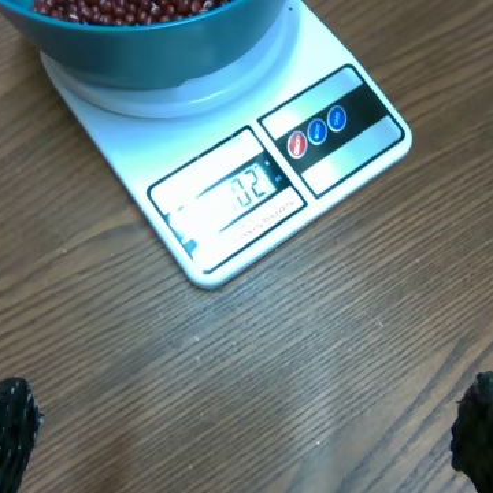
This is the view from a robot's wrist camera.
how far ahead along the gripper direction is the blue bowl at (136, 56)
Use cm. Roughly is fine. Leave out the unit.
13
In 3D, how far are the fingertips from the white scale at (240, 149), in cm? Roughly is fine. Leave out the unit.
17
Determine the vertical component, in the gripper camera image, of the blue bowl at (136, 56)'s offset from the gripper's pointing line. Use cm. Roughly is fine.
up by 6
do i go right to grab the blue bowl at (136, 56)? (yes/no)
No.
